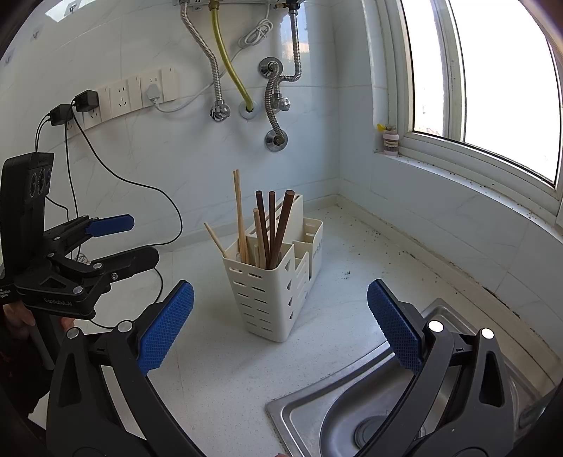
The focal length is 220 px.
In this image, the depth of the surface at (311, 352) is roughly 0.30 meters.
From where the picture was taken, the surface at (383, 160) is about 0.50 meters away.
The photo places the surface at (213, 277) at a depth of 0.47 meters.
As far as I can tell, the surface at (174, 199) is 0.52 meters from the camera.
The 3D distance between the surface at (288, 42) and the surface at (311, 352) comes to 0.71 meters.
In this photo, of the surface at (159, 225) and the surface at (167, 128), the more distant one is the surface at (159, 225).
